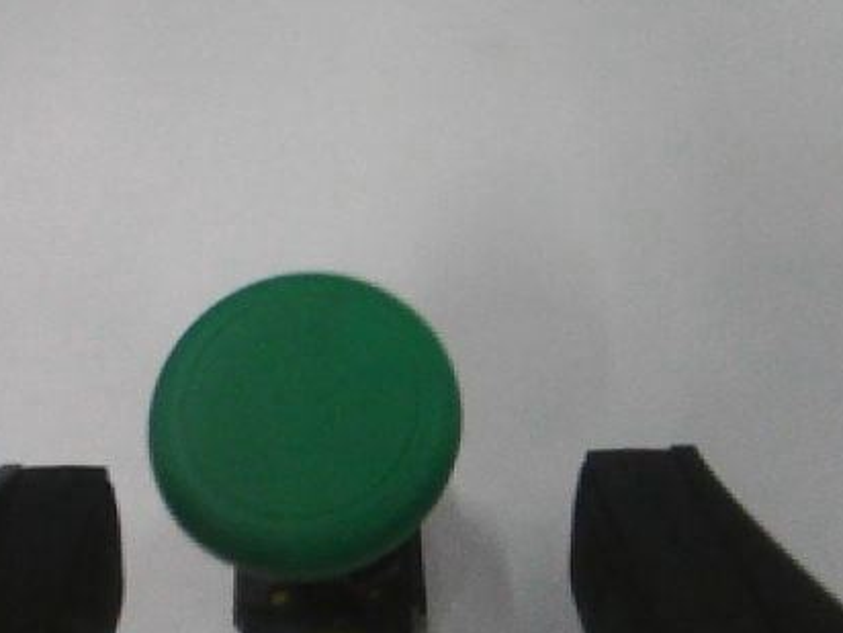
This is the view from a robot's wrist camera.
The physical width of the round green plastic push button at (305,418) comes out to 0.043 m.
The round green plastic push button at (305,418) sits 0.130 m from the camera.
